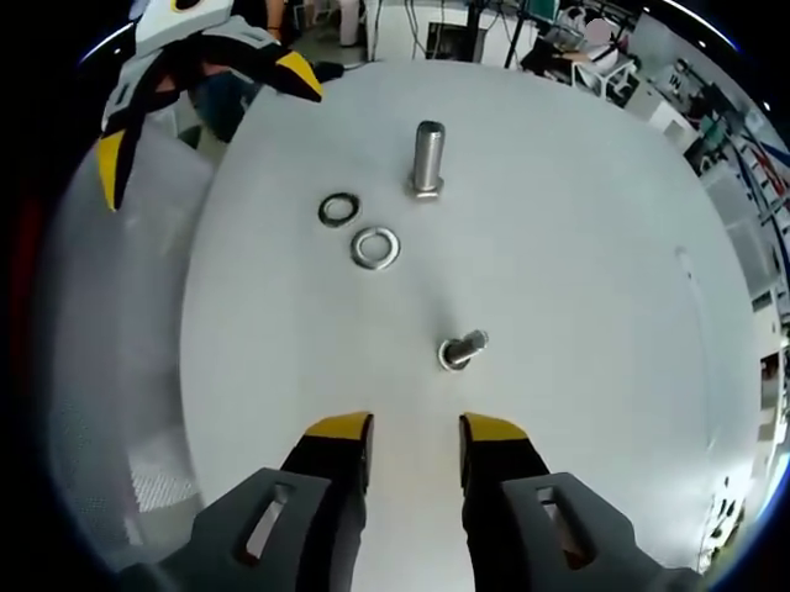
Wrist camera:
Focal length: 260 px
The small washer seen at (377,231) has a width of 35 mm.
